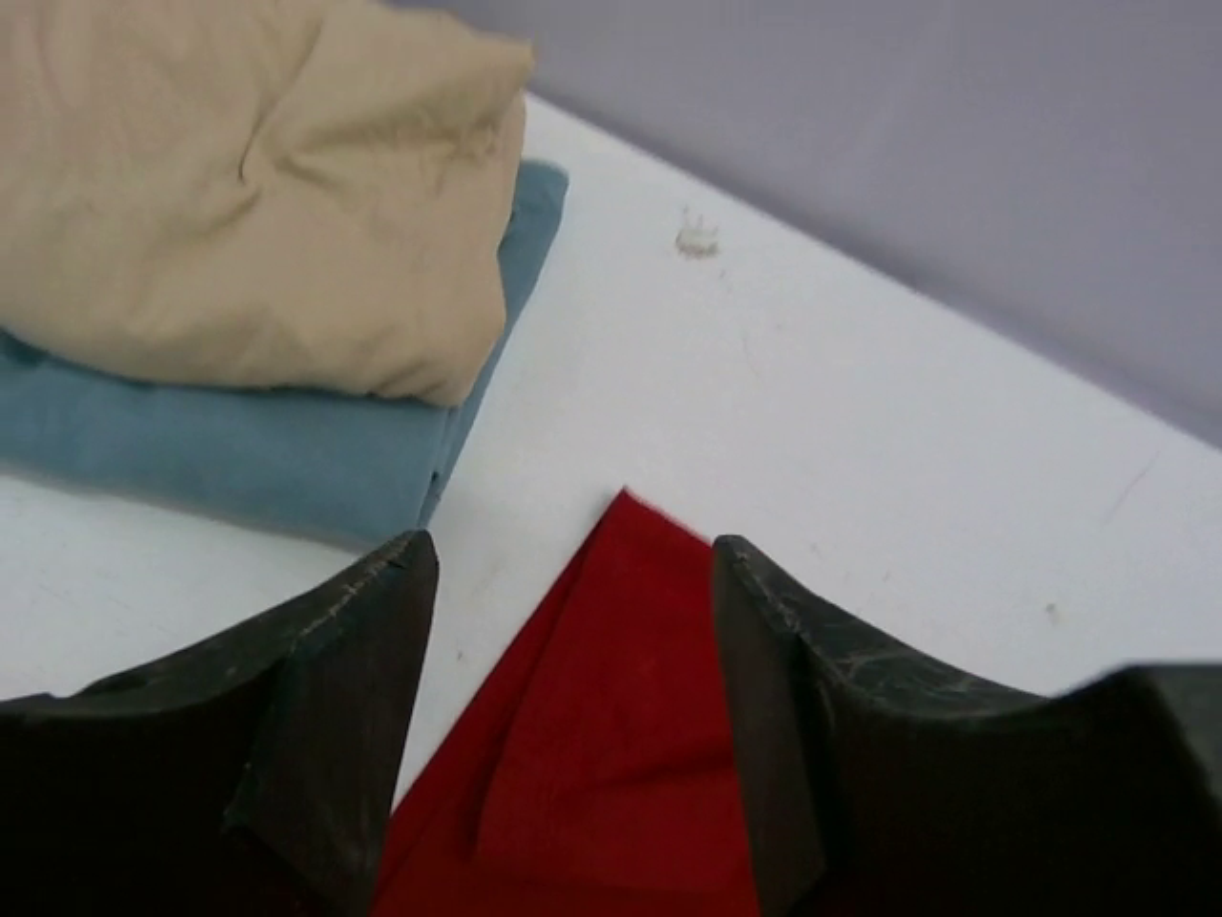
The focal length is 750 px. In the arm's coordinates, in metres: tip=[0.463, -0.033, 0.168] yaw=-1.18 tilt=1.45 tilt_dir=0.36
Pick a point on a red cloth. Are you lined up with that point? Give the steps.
Red cloth: at (579, 793)
Spot straight below the gripper: (474, 724)
Offset right in the image ≈ 0.041 m
Offset up in the image ≈ -0.022 m
Image right, in the arm's axes = (cos(yaw), sin(yaw)) = (cos(-1.18), sin(-1.18)) = (0.381, -0.925)
Image up, in the arm's axes = (-sin(yaw), cos(yaw)) = (0.925, 0.381)
Move = offset right × image right + offset up × image up = 0.041 × (0.381, -0.925) + (-0.022) × (0.925, 0.381) = (-0.005, -0.046) m
Target = tip + move = (0.463, -0.033) + (-0.005, -0.046) = (0.458, -0.079) m
Distance to move = √((-0.005)² + (-0.046)²) = 0.046 m
Lined up (within 0.02 m)? 0.046 ≥ 0.02, so no
